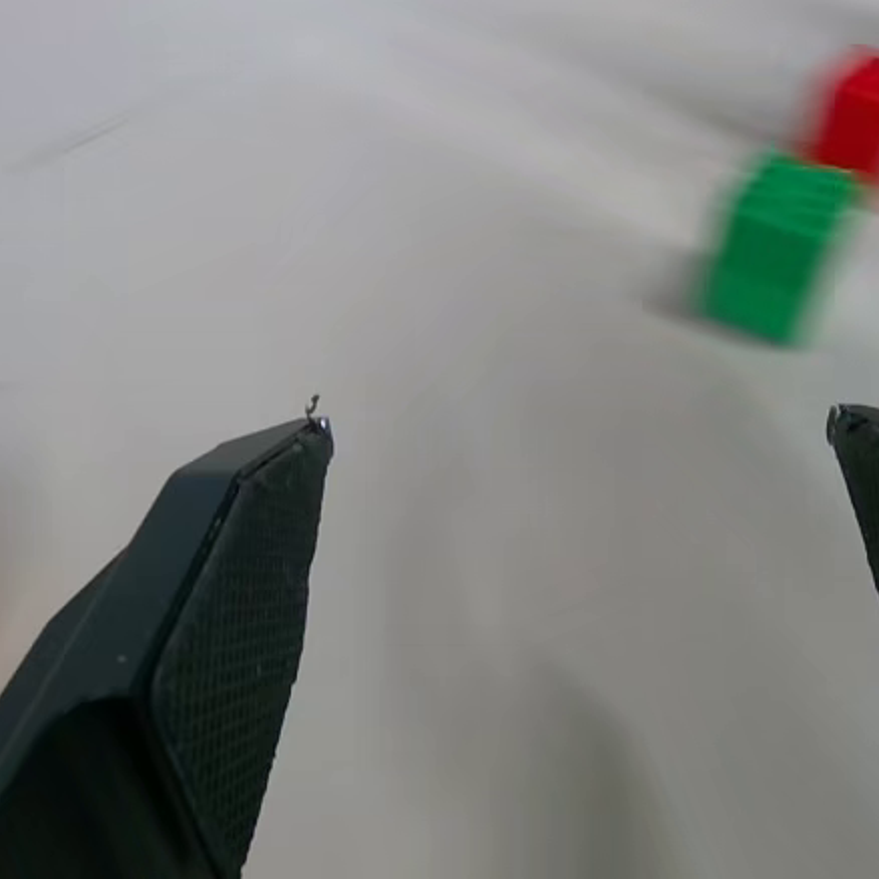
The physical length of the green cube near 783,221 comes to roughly 4.8cm.
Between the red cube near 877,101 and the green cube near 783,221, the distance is 8.4cm.
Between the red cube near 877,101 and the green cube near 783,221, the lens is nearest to the green cube.
